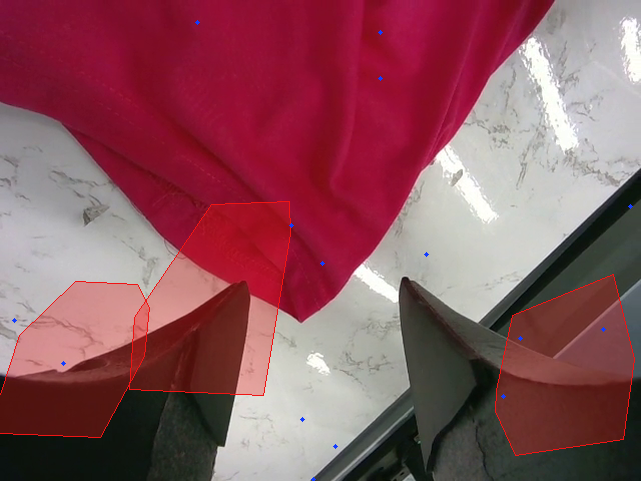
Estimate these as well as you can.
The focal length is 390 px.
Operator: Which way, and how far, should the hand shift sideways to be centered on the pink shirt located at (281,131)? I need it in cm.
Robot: left 1.7cm
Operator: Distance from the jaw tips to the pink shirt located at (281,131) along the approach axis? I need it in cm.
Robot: approximately 6.4cm
